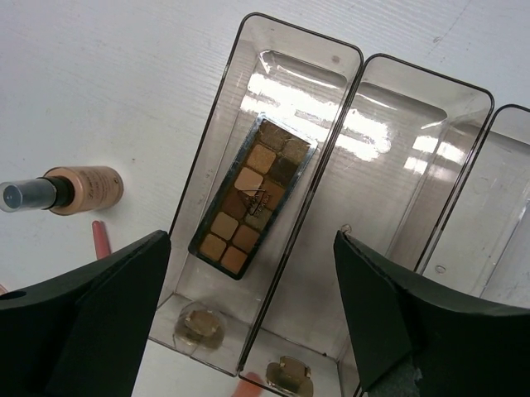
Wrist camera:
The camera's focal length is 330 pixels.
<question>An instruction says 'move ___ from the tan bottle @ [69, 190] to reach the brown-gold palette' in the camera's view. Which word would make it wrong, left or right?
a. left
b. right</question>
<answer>a</answer>
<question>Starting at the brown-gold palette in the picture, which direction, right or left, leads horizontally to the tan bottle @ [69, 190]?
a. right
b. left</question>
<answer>b</answer>
